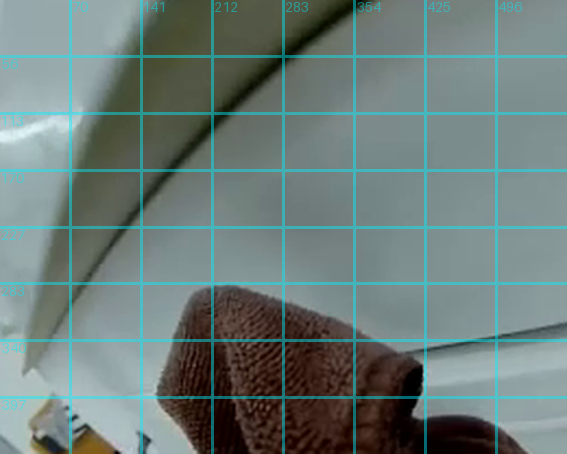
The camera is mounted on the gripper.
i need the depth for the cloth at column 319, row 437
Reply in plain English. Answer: Around 5.7 centimetres.
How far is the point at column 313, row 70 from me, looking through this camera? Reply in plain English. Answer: About 8.0 centimetres.
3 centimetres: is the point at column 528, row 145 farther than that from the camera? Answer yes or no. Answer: yes
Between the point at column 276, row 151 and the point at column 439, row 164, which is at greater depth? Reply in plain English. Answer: Probably the point at column 276, row 151.
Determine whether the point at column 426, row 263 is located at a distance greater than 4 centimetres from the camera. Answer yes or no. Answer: yes
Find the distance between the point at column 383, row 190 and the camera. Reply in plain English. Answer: Roughly 8.6 centimetres from the viewpoint.
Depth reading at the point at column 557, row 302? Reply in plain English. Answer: Somewhere near 7.1 centimetres.
